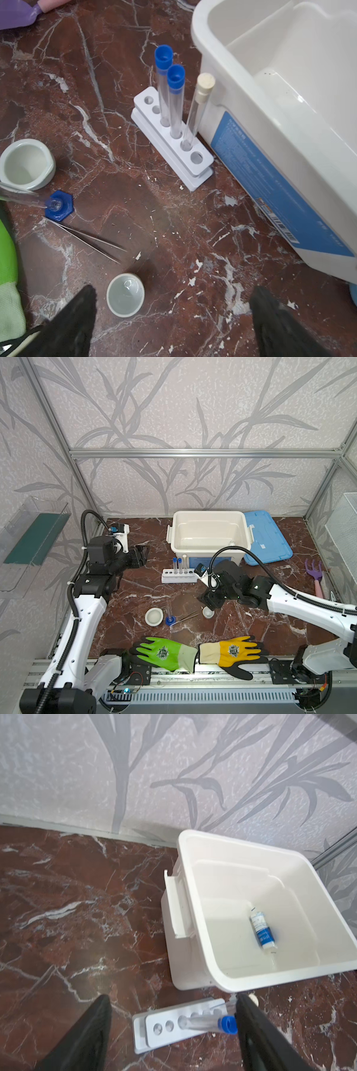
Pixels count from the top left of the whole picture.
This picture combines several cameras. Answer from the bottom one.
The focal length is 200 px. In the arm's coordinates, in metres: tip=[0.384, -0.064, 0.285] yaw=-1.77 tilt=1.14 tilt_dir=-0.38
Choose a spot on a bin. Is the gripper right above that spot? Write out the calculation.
Bin: at (244, 846)
Spot straight below the gripper: (105, 1038)
Gap right in the image ≈ 0.186 m
Gap up in the image ≈ 0.276 m
Image right, in the arm's axes = (cos(yaw), sin(yaw)) = (cos(-1.77), sin(-1.77)) = (-0.198, -0.980)
Image up, in the arm's axes = (-sin(yaw), cos(yaw)) = (0.980, -0.198)
Move = gap right * image right + gap up * image up = 0.186 * (-0.198, -0.980) + 0.276 * (0.980, -0.198) = (0.234, -0.237) m
Goal = tip + move = (0.384, -0.064) + (0.234, -0.237) = (0.618, -0.301) m
Distance to move = sqrt(0.234^2 + (-0.237)^2) = 0.333 m
Lined up (within 0.02 m)? 0.333 >= 0.02, so no
